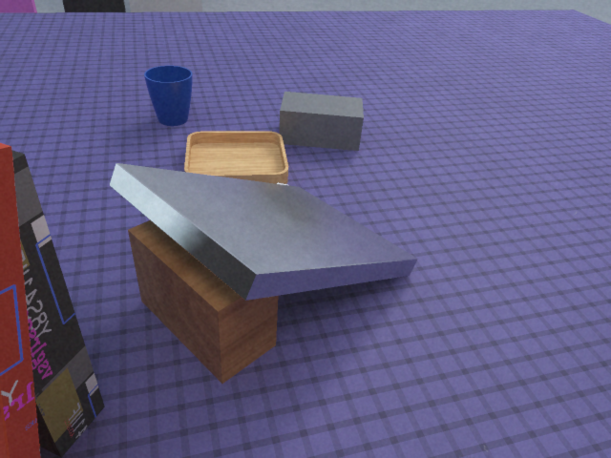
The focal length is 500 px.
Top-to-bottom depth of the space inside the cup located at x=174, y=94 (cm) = 4.7
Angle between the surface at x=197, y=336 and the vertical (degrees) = 0
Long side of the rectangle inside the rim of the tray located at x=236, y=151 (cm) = 8.4
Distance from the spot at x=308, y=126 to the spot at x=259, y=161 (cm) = 6.4
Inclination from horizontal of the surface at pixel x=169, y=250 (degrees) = 0
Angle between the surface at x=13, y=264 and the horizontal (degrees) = 90
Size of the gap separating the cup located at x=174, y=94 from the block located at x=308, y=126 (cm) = 9.3
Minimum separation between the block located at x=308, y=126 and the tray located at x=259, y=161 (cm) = 0.4
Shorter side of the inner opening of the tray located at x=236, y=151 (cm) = 7.5
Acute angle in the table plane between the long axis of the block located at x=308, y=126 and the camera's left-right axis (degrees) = 3
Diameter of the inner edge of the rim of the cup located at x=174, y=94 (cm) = 4.4
